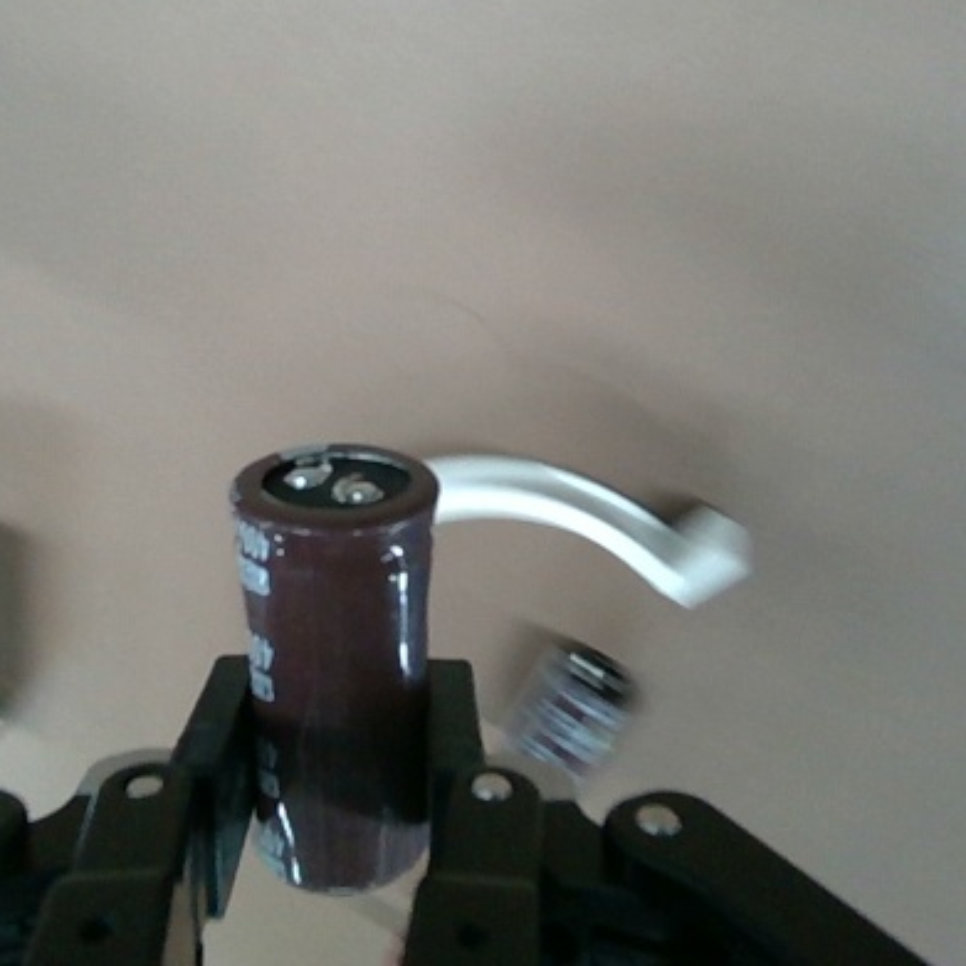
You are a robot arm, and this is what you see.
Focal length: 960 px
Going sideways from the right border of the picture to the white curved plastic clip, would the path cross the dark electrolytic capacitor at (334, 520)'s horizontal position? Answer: no
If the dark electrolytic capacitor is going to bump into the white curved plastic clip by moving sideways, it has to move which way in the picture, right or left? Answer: right
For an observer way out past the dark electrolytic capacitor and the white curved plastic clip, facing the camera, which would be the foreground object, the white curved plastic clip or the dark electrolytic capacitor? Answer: the white curved plastic clip
